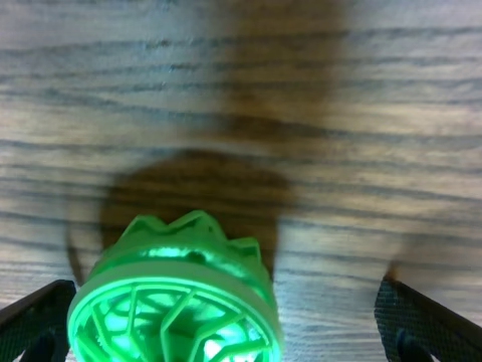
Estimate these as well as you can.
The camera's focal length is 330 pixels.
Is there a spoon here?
No, there's no spoon in view.

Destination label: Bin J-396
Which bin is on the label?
The label says bin J-396.

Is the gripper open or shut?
The gripper is open, with its two dark fingers apart.

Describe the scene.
A bright green plastic piece with a round rim, a web of thin ribs inside and a scalloped edge sits on a surface with brown and pale wood grain. Two dark gripper fingers show at the bottom of the view, and soft shadows fall across the surface.

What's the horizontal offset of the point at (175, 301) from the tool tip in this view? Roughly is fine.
1 centimetre to the left

